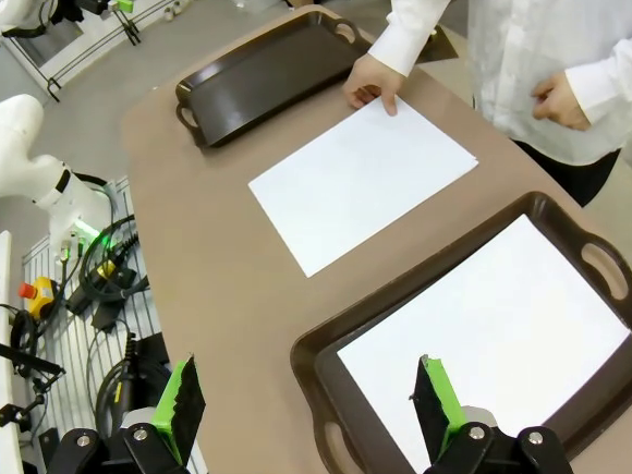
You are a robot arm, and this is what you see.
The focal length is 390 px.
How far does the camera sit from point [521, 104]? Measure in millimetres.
594
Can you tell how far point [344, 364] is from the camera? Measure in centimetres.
44.1
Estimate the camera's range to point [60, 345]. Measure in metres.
0.768
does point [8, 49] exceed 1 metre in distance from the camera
yes
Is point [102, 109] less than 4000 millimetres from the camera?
yes
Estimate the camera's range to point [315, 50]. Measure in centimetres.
78.7
